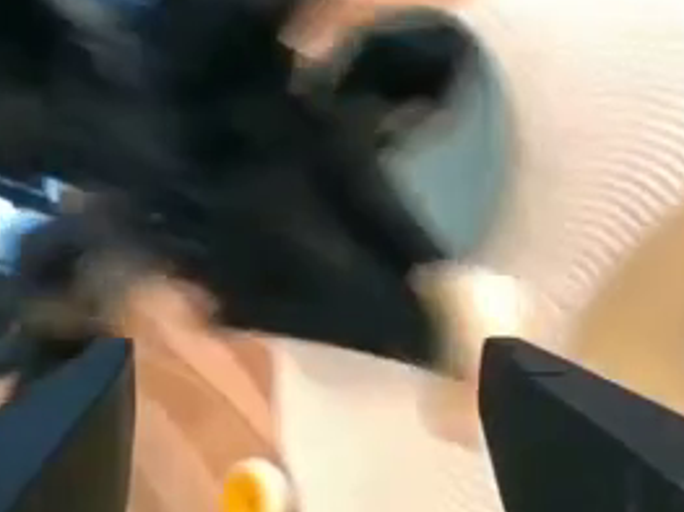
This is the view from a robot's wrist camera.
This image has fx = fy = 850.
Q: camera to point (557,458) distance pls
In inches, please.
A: Roughly 3.7 inches.
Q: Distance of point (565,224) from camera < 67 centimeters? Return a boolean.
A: True
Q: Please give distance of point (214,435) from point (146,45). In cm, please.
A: 34.9 centimeters or so.
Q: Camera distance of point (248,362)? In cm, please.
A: Estimated at 53.4 centimeters.
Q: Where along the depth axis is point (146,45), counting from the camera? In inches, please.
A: Estimated at 9.3 inches.
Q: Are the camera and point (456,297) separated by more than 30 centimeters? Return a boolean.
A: False
